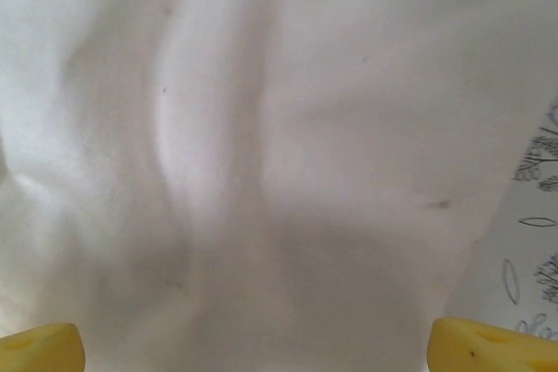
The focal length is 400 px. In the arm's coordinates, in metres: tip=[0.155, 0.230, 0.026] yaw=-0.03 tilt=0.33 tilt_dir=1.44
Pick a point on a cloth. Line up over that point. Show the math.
Cloth: at (231, 157)
Going straight down, the gripper lands at: (253, 310)
Offset right in the picture ≈ -0.004 m
Offset up in the picture ≈ 0.042 m
Picture right, in the arm's axes = (cos(yaw), sin(yaw)) = (cos(-0.03), sin(-0.03)) = (1.000, -0.030)
Picture up, in the arm's axes = (-sin(yaw), cos(yaw)) = (0.030, 1.000)
Move = offset right × picture right + offset up × picture up = -0.004 × (1.000, -0.030) + 0.042 × (0.030, 1.000) = (-0.003, 0.042) m
New position = tip + move = (0.155, 0.230) + (-0.003, 0.042) = (0.152, 0.272) m
Length of the move = √((-0.003)² + 0.042²) = 0.042 m
Lined up before the move (within 0.02 m)? 0.042 ≥ 0.02, so no
